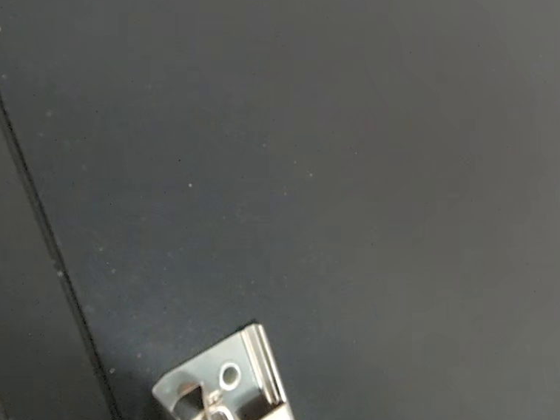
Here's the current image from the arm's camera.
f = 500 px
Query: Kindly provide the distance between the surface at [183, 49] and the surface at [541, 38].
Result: 6.5 inches
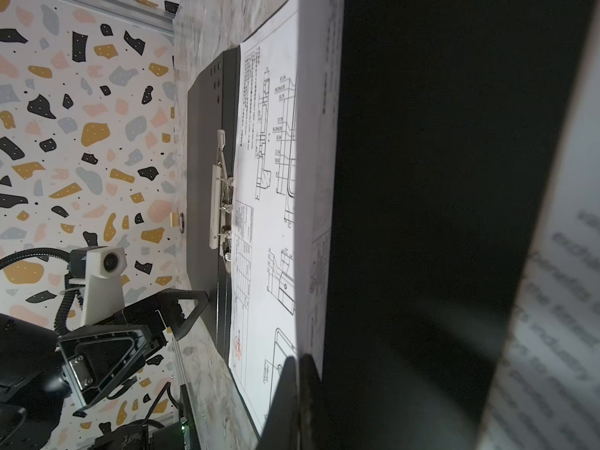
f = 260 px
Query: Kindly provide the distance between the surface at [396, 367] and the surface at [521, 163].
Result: 3.0 inches
